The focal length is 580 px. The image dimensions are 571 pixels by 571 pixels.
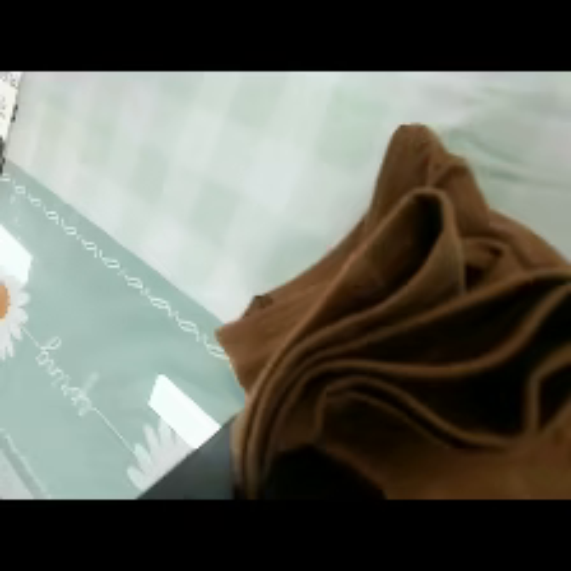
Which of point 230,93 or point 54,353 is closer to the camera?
point 230,93

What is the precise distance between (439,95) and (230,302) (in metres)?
0.175

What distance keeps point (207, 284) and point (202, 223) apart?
0.141 feet

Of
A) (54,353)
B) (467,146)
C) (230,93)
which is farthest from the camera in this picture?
(54,353)

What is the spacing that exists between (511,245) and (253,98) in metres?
0.197

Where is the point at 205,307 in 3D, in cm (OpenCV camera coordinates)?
(-3.0, -0.7, 40.4)

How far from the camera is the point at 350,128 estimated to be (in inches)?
12.55

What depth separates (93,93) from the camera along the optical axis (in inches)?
19.93

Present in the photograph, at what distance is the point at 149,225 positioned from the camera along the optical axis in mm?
449

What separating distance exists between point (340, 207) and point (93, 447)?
30.6 cm

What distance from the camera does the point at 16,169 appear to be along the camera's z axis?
23.99 inches

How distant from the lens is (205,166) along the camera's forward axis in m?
0.404

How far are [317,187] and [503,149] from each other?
10.4cm

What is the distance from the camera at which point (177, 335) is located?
424 millimetres

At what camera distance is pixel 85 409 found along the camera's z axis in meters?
0.508

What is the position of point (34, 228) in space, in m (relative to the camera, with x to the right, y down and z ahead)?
(-0.212, -0.089, 0.581)

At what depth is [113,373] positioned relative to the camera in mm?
481

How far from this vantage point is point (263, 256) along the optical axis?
1.194ft

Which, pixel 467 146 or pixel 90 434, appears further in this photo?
pixel 90 434

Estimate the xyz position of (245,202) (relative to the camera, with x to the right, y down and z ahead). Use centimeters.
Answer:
(-0.1, -7.4, 37.5)

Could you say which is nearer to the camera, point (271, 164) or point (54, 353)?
point (271, 164)

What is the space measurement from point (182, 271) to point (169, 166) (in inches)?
3.13

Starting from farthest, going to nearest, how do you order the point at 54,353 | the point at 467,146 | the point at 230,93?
the point at 54,353, the point at 230,93, the point at 467,146
